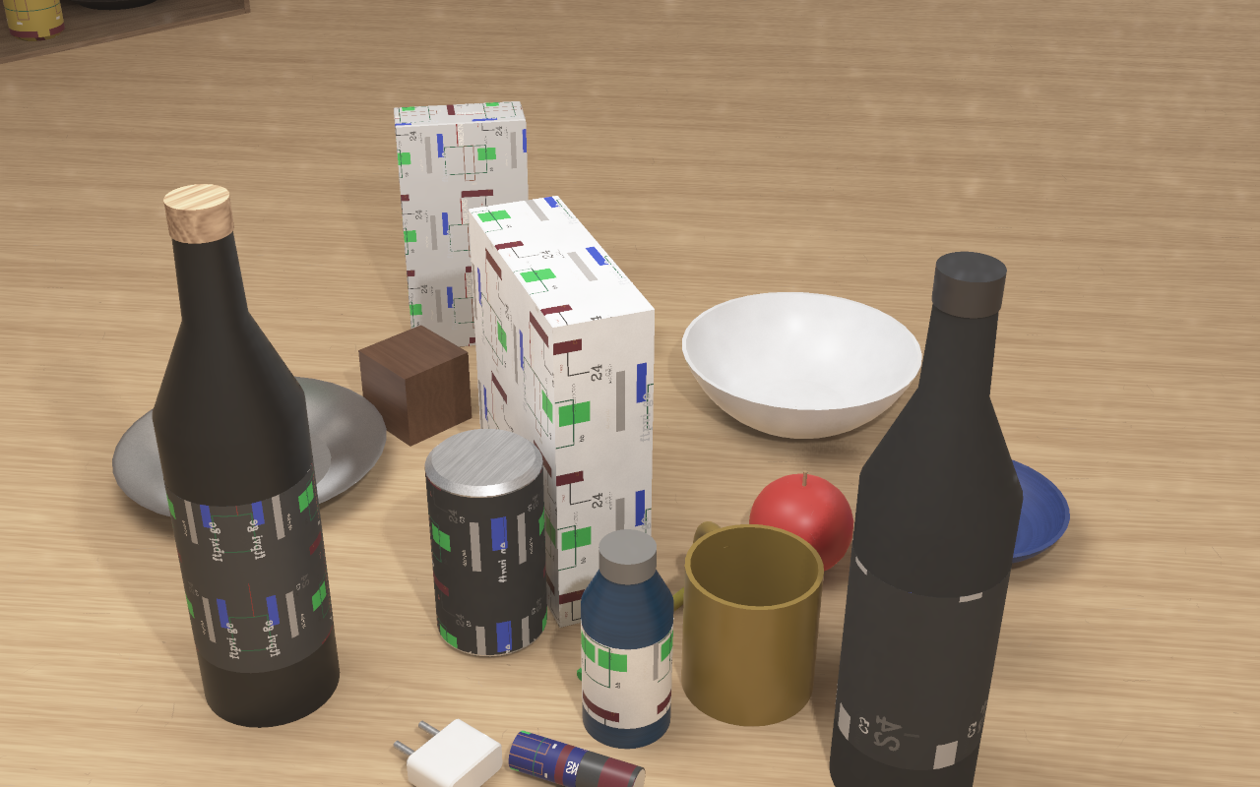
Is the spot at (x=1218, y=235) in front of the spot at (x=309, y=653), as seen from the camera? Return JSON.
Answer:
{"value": false}
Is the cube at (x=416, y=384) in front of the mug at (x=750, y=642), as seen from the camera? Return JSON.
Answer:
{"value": false}
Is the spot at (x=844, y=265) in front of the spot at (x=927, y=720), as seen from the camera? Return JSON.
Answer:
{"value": false}
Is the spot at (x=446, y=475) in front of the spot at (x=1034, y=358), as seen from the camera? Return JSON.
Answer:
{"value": true}
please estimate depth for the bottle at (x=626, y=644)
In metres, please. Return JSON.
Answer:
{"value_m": 0.770}
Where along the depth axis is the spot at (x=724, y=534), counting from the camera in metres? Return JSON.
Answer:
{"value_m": 0.841}
